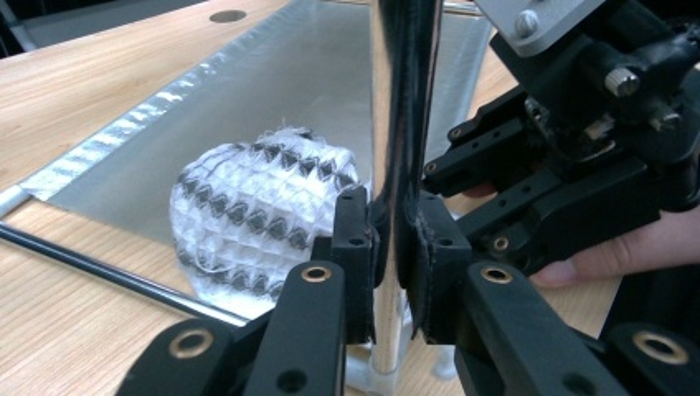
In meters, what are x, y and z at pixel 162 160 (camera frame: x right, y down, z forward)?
(-0.141, -0.028, 0.267)

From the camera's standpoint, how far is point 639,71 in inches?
3.64

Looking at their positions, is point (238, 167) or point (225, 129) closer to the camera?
point (238, 167)

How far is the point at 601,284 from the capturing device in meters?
0.19

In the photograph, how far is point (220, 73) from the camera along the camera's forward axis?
0.37m

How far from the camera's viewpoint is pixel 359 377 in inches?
5.89

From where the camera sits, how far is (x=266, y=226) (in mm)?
168

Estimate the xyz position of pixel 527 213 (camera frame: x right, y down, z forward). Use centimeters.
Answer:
(6.5, 0.5, 13.0)

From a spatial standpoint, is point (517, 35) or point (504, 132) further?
point (504, 132)

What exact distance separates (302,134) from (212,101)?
0.580 feet

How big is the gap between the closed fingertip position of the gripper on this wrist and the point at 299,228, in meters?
0.06

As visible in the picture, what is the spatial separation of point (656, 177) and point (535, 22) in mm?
62

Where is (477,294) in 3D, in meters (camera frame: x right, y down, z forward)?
(0.024, 0.018, 0.067)

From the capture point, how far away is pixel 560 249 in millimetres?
129

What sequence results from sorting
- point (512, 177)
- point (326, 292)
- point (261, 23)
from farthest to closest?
point (261, 23)
point (512, 177)
point (326, 292)

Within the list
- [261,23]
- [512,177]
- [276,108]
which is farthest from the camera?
[261,23]

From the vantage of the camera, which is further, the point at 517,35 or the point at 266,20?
the point at 266,20

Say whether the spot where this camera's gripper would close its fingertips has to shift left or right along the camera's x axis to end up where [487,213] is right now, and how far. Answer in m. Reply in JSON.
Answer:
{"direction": "right", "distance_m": 0.044}

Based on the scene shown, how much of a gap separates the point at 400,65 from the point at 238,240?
5.35 inches

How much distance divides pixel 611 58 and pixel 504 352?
87 mm

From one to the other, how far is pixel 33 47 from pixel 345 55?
55.46 inches

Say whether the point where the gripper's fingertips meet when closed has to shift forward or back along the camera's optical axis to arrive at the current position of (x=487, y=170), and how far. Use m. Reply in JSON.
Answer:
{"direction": "forward", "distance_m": 0.054}

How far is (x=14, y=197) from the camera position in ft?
0.79

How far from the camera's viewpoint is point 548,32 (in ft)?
0.32

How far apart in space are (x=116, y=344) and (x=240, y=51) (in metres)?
0.33

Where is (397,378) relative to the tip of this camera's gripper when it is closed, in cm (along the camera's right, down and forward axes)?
(0.9, 6.7, 3.3)

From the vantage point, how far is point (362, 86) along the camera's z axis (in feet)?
1.12
